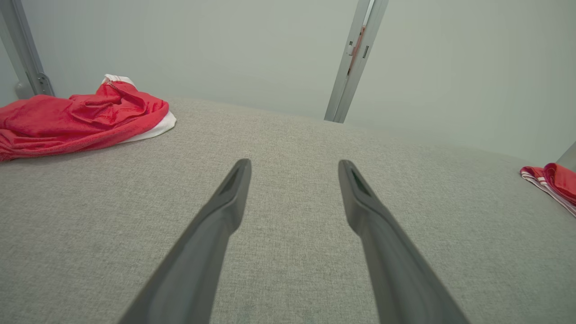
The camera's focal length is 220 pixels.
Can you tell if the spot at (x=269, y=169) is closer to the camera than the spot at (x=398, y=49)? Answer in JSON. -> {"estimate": true}
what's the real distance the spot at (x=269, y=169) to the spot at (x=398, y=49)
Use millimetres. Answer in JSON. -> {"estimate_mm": 617}
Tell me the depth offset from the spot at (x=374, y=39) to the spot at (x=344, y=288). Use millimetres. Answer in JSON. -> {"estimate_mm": -458}
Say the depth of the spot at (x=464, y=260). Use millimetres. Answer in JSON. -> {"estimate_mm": 223}
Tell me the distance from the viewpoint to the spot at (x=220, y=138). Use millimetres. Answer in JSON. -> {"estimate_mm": 324}
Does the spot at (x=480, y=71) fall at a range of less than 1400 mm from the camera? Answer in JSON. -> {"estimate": true}
